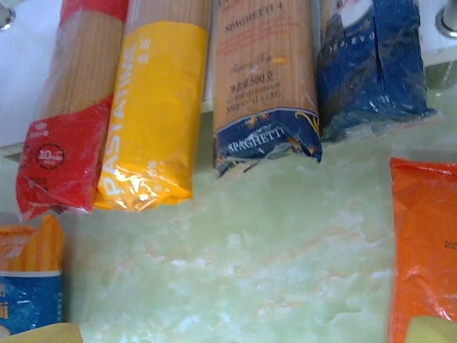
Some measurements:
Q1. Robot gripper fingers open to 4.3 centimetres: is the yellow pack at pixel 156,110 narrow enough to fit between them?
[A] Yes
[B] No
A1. B

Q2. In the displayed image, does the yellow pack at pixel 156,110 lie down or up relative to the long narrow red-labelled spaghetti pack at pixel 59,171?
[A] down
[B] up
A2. B

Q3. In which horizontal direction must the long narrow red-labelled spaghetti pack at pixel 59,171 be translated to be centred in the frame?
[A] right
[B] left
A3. A

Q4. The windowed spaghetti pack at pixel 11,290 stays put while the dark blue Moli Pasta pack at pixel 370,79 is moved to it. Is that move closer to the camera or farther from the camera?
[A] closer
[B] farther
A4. B

